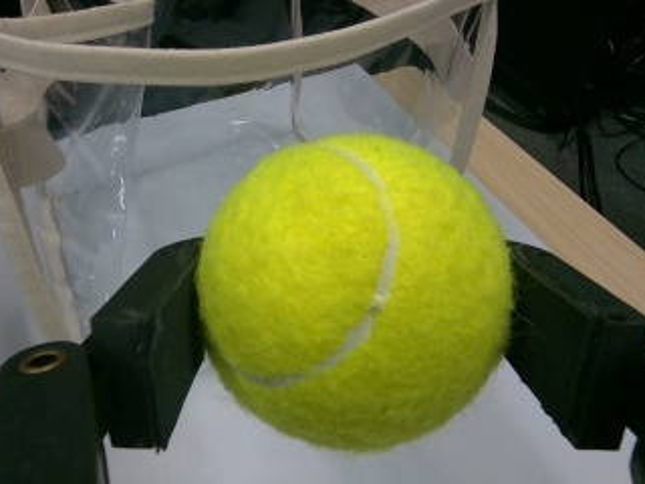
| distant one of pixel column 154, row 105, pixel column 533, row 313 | pixel column 154, row 105 |
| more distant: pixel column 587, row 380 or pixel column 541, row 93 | pixel column 541, row 93 |
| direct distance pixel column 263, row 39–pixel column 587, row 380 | 14.6 inches |
